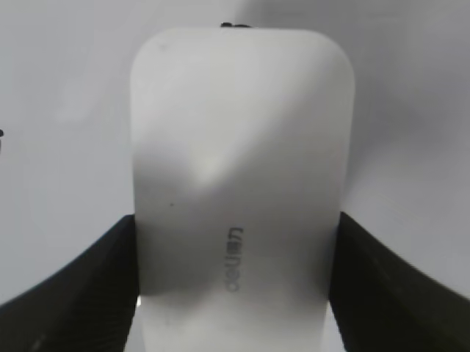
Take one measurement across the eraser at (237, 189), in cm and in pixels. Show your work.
Real size ≈ 5.9 cm
Endpoints: (134, 189), (341, 189)
Size in pixels = 341 − 134 = 207 px
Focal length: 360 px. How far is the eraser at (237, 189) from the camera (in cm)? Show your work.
Depth = focal length × real size ÷ size in pixels = 360 × 5.9 ÷ 207 = 10.3 cm
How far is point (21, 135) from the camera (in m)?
0.208
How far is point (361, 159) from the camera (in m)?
0.189
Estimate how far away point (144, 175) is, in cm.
10.2
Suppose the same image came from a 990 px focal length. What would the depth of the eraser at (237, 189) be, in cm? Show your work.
Depth = focal length × real size ÷ size in pixels = 990 × 5.9 ÷ 207 = 28.2 cm
